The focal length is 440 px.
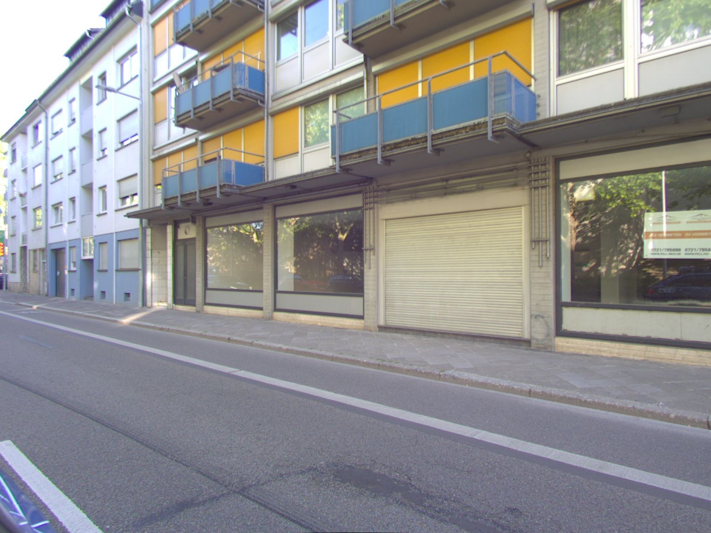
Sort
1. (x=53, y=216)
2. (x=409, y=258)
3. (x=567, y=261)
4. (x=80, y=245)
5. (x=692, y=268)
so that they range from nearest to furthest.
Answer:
(x=567, y=261)
(x=409, y=258)
(x=692, y=268)
(x=80, y=245)
(x=53, y=216)

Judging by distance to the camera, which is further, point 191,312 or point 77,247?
point 77,247

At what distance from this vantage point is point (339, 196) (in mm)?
11347

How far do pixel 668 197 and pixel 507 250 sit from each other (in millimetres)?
6711

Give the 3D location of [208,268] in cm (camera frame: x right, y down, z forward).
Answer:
(-528, 6, 1598)

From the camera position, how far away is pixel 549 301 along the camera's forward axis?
25.7 ft

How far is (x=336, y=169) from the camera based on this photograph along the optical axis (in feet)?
30.6

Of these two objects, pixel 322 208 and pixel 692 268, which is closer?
pixel 322 208

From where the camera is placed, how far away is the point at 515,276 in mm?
8345

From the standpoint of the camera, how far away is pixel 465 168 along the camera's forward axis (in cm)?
890

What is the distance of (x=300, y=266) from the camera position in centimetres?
1917

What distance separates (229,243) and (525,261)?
453 inches

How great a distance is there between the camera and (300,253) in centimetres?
1919

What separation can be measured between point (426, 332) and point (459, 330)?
0.76 m

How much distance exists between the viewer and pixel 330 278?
67.5ft

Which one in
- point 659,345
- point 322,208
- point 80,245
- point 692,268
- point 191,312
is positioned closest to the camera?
point 659,345

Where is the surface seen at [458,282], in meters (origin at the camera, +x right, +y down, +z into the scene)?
(2.13, 0.32, 9.12)

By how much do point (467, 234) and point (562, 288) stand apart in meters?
2.08

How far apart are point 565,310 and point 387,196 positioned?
4543mm

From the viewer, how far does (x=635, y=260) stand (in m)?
13.6

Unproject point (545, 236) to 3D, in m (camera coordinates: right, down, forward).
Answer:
(3.36, -0.51, 7.82)

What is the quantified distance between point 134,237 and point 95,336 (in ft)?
30.1

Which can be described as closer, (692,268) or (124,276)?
(692,268)
